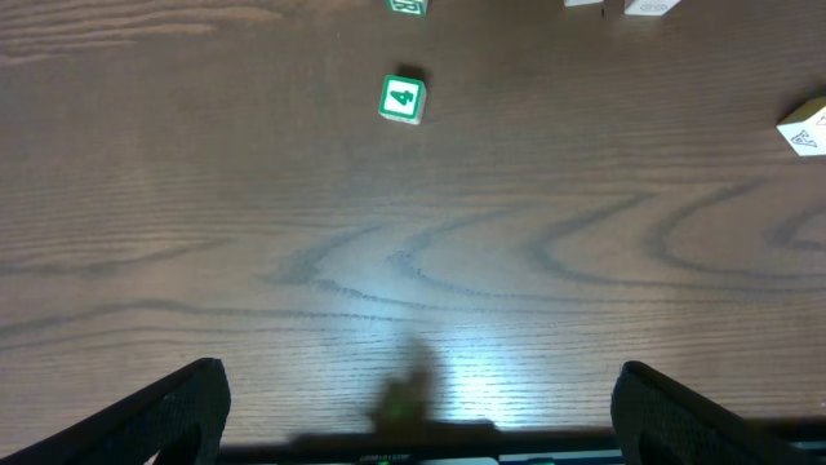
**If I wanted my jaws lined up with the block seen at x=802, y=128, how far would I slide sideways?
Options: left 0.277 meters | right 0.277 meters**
right 0.277 meters

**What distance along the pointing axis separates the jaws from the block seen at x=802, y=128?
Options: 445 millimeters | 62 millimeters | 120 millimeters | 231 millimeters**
231 millimeters

